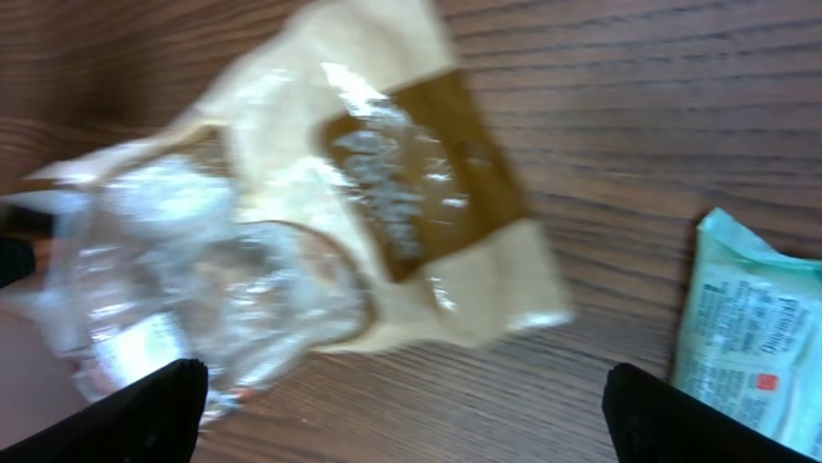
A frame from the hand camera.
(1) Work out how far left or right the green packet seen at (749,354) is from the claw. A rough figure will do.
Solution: right: 107 mm
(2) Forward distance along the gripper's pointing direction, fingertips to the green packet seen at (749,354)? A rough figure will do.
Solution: 30 mm
